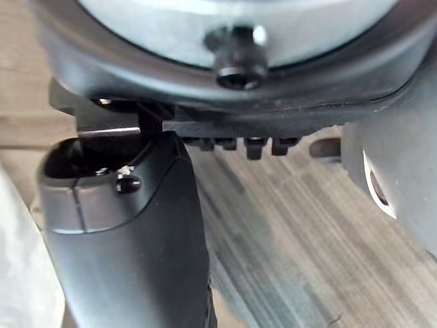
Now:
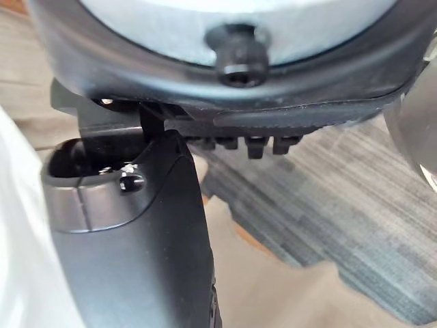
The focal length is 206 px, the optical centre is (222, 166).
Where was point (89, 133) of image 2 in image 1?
on the gripper
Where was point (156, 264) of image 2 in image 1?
moved
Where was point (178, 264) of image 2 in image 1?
on the gripper
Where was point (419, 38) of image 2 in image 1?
on the gripper
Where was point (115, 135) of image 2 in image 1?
on the gripper
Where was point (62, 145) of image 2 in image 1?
on the gripper
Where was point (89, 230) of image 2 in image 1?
moved
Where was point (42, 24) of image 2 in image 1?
on the gripper
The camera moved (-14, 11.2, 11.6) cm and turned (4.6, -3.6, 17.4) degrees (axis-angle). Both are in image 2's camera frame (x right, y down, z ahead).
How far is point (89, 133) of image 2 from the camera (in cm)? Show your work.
In image 1: it moves with the camera, so can't triangulate
Depth ≈ 6.1 cm
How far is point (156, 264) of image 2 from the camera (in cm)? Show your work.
In image 1: it moved, so can't triangulate
Depth ≈ 5.6 cm
